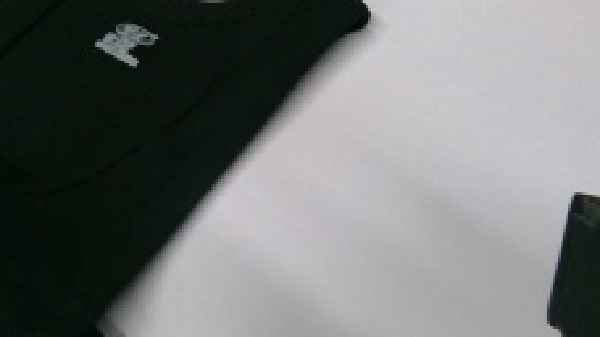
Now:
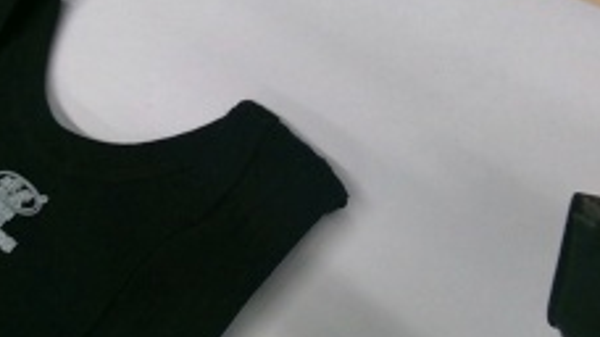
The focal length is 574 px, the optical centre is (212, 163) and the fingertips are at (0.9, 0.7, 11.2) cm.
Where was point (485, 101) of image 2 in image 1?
out of view
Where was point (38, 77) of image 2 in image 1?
out of view
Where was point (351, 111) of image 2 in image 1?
out of view
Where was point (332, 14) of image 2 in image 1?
out of view
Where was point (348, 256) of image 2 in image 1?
[363, 62]
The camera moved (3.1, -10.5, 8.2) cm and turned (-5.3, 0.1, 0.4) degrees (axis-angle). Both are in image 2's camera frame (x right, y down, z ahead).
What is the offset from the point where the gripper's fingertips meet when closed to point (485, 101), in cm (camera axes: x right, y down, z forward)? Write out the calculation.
Match in image 1: out of view, so can't triangulate
Depth: about 19.3 cm
Right of the camera = (x - centre x) * depth / focal length = (485 - 212) * 19.3 / 574 = 9.2 cm
Down from the camera = (y - centre y) * depth / focal length = (101 - 163) * 19.3 / 574 = -2.1 cm
From the fingertips = (right, down, depth) - fingertips = (9.2, -2.1, 19.3) - (0.9, 0.7, 11.2) = (8.3, -2.8, 8.1) cm
Would closing now pinch that exact spot? no
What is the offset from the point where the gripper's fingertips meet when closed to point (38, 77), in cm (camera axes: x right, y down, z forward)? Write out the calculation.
Match in image 1: out of view, so can't triangulate
Depth: about 23.1 cm
Right of the camera = (x - centre x) * depth / focal length = (38 - 212) * 23.1 / 574 = -7.0 cm
Down from the camera = (y - centre y) * depth / focal length = (77 - 163) * 23.1 / 574 = -3.5 cm
From the fingertips = (right, down, depth) - fingertips = (-7.0, -3.5, 23.1) - (0.9, 0.7, 11.2) = (-7.9, -4.2, 11.9) cm
Would closing now pinch that exact spot? no
